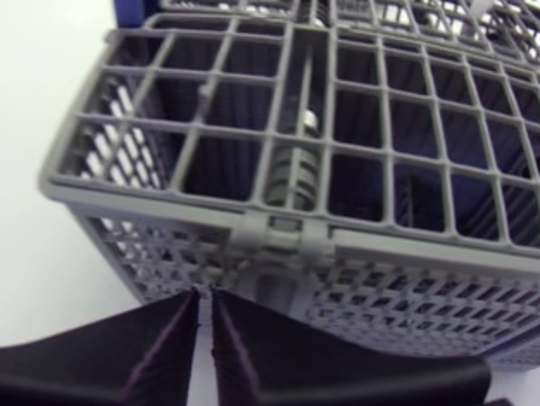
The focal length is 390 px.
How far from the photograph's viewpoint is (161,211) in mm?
83

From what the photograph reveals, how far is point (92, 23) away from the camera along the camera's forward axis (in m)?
0.33

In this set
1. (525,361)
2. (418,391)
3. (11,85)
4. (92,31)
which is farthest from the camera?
(92,31)

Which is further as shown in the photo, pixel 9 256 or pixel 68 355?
pixel 9 256

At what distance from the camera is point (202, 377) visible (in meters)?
0.17

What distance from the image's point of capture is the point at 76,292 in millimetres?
185

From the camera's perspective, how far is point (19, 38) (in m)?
0.32

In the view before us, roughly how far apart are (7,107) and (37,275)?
0.17 meters

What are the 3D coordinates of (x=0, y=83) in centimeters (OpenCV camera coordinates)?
(-23.9, -10.9, 28.0)

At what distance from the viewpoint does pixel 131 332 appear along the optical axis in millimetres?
67

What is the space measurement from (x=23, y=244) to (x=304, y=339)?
7.89 inches

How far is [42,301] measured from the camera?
0.18 m

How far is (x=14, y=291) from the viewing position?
7.12 inches

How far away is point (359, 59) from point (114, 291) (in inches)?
6.23

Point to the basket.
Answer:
[368, 173]

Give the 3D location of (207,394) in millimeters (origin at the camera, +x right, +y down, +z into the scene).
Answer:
(-26, 88, 162)

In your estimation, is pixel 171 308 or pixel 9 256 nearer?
pixel 171 308

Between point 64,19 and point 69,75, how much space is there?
0.11 meters
